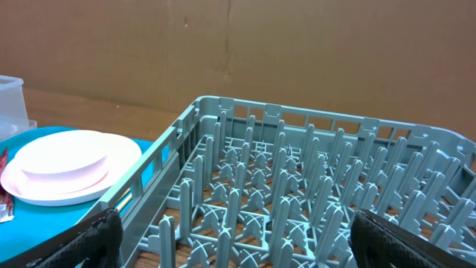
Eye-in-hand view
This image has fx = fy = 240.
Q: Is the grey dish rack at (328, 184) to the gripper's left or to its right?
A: Right
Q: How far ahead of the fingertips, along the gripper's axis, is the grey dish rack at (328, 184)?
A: 0.16 m
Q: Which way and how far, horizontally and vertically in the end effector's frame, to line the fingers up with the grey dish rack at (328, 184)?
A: 0.11 m right, then 0.10 m down
